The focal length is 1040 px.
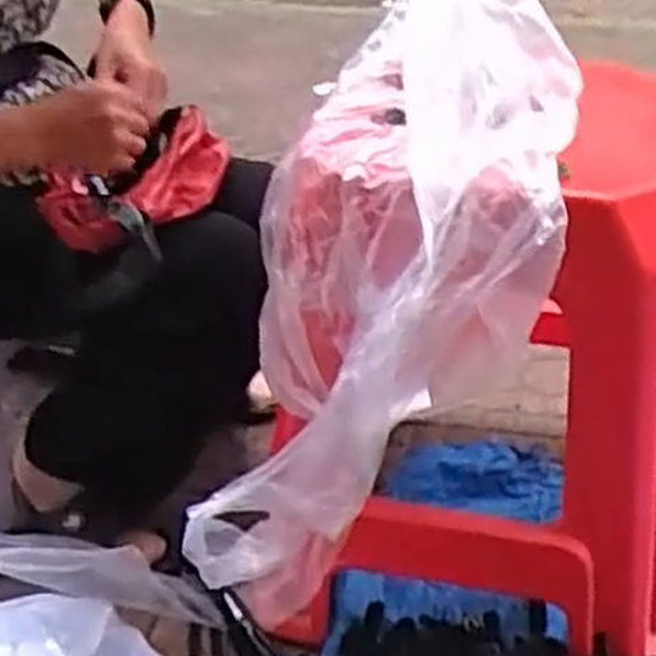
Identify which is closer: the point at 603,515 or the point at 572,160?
the point at 572,160

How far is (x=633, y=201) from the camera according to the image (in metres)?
0.771

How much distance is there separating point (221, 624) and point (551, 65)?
2.082ft

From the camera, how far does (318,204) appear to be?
2.688 feet

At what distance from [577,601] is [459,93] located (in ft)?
1.477

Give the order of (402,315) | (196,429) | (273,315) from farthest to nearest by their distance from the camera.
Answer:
1. (196,429)
2. (273,315)
3. (402,315)

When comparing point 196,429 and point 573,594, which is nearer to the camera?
point 573,594

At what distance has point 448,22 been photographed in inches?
37.21

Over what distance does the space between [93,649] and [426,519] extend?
0.307 metres

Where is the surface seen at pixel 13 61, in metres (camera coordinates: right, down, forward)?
(-0.316, -0.270, 1.086)

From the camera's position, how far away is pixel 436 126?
0.831 m

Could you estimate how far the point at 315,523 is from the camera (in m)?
0.874

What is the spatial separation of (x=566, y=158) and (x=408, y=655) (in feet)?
1.618

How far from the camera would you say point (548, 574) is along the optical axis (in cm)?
90.1

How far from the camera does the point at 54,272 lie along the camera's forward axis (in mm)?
934

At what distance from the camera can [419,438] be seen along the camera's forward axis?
1322 millimetres

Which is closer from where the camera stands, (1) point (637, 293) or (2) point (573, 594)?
(1) point (637, 293)

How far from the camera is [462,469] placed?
3.927 feet

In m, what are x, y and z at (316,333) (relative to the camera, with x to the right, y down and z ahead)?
(-0.008, 0.004, 0.873)

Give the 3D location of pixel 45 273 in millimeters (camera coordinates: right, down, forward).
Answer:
(-246, -48, 939)

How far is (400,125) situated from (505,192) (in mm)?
146

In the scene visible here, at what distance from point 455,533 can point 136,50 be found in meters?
0.596

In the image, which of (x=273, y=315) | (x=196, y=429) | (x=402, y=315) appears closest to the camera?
(x=402, y=315)
